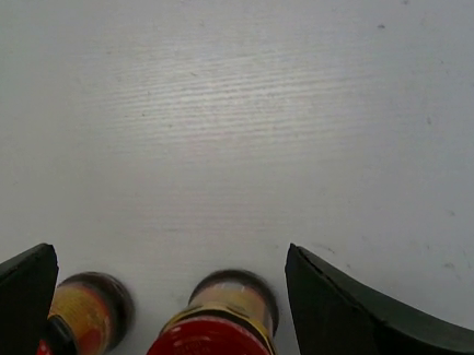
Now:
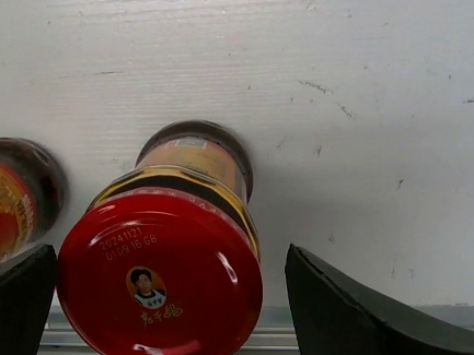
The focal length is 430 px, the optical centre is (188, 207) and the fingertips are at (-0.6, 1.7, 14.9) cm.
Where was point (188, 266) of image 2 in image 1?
out of view
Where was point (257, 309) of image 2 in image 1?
out of view
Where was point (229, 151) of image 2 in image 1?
[260, 294]
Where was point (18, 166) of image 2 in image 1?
[102, 294]
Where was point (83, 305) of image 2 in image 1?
out of view
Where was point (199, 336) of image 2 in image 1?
out of view
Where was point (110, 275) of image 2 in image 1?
out of view
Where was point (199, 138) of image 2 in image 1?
[239, 283]
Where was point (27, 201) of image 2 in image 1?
[107, 321]
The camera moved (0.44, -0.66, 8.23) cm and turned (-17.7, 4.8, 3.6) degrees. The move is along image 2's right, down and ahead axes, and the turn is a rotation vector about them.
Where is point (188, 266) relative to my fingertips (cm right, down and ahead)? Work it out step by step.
In image 1: out of view, so can't triangulate
Estimated depth ≈ 12.7 cm
Right of the camera = (x - centre x) × depth / focal length = (188 - 188) × 12.7 / 430 = 0.0 cm
Down from the camera = (y - centre y) × depth / focal length = (266 - 207) × 12.7 / 430 = 1.7 cm
From the fingertips = (right, down, depth) - fingertips = (0.0, 1.7, 12.7) - (-0.6, 1.7, 14.9) = (0.6, 0.0, -2.2) cm
Between the fingers? maybe
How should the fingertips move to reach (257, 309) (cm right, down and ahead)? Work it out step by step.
In image 1: out of view, so can't triangulate
Estimated depth ≈ 13.3 cm
Right of the camera = (x - centre x) × depth / focal length = (257 - 188) × 13.3 / 430 = 2.1 cm
Down from the camera = (y - centre y) × depth / focal length = (309 - 207) × 13.3 / 430 = 3.2 cm
From the fingertips = (right, down, depth) - fingertips = (2.1, 3.2, 13.3) - (-0.6, 1.7, 14.9) = (2.7, 1.5, -1.6) cm
Between the fingers? maybe
